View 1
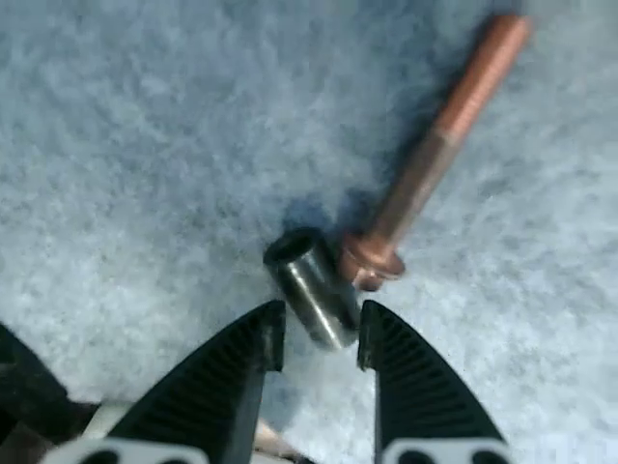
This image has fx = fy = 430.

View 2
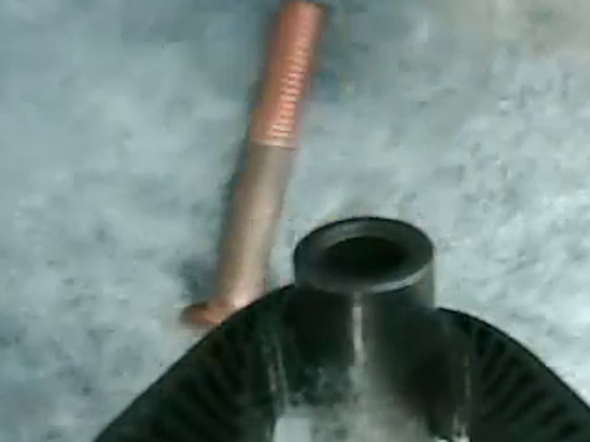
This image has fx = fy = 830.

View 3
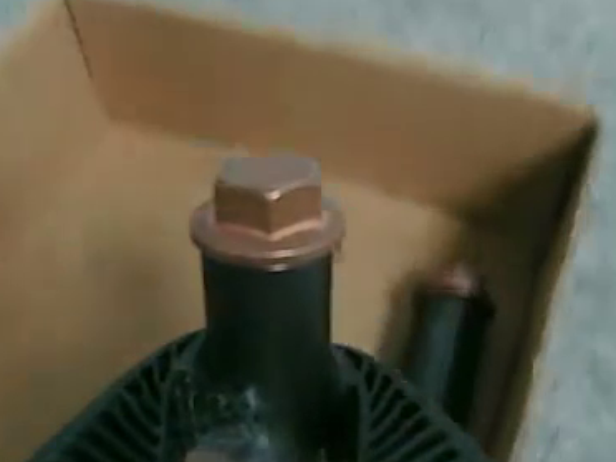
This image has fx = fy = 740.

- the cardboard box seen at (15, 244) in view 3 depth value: 22.0 centimetres.
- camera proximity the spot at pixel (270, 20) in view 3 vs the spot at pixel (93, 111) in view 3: The spot at pixel (93, 111) in view 3.
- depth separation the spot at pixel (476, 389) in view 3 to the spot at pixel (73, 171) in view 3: 6.0 centimetres.
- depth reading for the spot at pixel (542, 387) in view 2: 10.2 centimetres.
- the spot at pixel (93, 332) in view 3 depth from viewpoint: 20.0 centimetres.
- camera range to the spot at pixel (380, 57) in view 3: 18.7 centimetres.
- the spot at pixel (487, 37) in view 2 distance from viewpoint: 16.9 centimetres.
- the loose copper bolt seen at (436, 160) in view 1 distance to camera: 11.1 centimetres.
